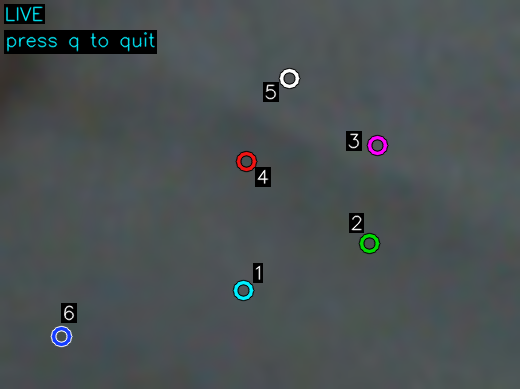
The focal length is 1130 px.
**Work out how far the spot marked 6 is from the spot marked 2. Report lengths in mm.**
79

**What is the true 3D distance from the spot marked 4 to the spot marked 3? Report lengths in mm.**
35

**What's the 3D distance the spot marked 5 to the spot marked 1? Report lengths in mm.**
61

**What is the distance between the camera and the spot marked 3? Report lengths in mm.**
295

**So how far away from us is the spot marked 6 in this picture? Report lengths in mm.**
257

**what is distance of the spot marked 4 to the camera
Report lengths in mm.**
286

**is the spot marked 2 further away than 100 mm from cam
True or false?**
True

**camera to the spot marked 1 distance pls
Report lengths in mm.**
271

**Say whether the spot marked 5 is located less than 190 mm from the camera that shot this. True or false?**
False

